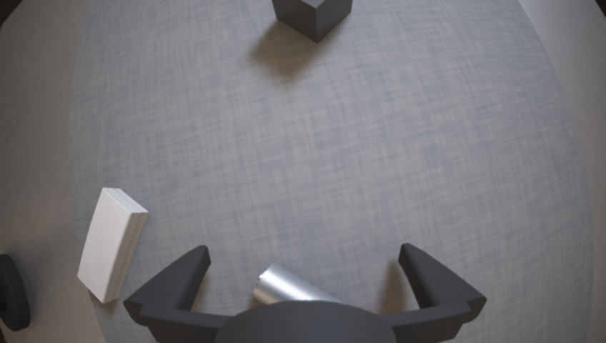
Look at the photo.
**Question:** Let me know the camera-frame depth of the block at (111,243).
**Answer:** Roughly 5.0 inches.

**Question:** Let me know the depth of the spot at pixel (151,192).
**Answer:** Roughly 5.8 inches.

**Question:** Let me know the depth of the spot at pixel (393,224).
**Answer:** Roughly 5.3 inches.

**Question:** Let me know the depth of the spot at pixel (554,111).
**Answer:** Roughly 5.2 inches.

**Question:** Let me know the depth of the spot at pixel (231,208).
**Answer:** Roughly 5.6 inches.

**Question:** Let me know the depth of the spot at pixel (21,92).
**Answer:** Roughly 7.0 inches.

